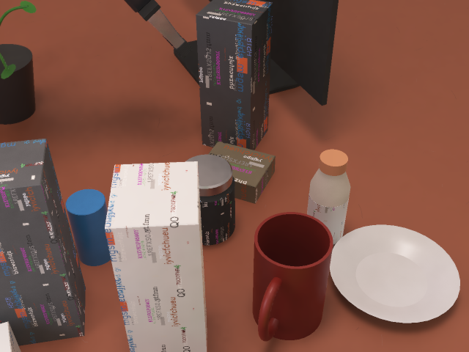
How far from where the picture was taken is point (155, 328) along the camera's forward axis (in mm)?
508

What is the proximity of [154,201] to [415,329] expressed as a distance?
32.7cm

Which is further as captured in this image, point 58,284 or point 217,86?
point 217,86

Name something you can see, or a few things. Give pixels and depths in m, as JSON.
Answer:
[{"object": "plate", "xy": [394, 273], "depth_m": 0.656}, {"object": "cylinder", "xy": [89, 226], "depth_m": 0.630}]

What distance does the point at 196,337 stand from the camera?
52.1 cm

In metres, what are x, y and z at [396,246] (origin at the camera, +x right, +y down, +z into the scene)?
(0.191, 0.083, 0.683)

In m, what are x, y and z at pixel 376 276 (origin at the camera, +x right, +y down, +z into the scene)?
(0.160, 0.114, 0.653)

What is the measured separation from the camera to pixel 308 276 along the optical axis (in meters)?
0.532

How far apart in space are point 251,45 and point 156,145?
0.740 ft

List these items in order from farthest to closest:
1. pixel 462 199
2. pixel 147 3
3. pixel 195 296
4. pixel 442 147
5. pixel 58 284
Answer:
pixel 442 147 > pixel 462 199 > pixel 147 3 > pixel 58 284 > pixel 195 296

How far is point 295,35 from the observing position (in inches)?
31.21

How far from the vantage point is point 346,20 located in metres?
1.175

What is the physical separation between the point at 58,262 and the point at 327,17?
42.7 centimetres

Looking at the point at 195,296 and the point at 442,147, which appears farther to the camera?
the point at 442,147

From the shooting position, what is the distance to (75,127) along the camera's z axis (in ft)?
2.916

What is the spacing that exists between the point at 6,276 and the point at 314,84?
462 millimetres

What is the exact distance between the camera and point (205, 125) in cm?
82.7

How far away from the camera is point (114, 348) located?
0.587 metres
